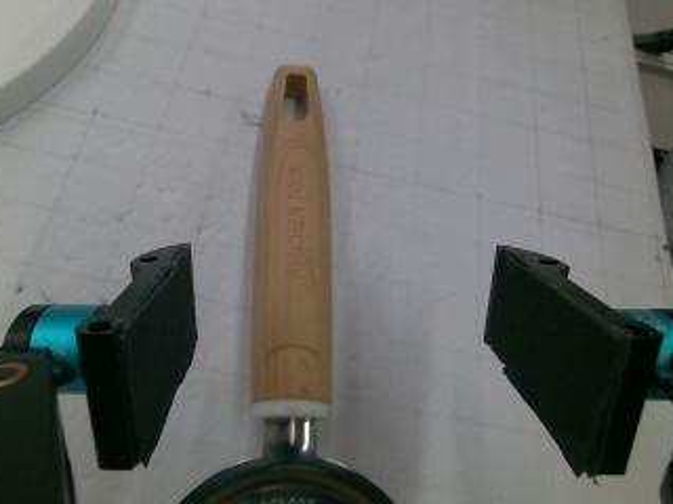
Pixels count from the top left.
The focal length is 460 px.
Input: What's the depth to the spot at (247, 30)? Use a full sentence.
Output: The spot at (247, 30) sits 0.18 meters from the camera.
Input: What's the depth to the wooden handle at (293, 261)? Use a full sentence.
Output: The wooden handle at (293, 261) sits 0.13 meters from the camera.
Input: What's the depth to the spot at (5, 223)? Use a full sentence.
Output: The spot at (5, 223) sits 0.13 meters from the camera.
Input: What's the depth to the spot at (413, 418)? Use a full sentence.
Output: The spot at (413, 418) sits 0.14 meters from the camera.
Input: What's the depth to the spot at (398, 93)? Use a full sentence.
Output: The spot at (398, 93) sits 0.19 meters from the camera.
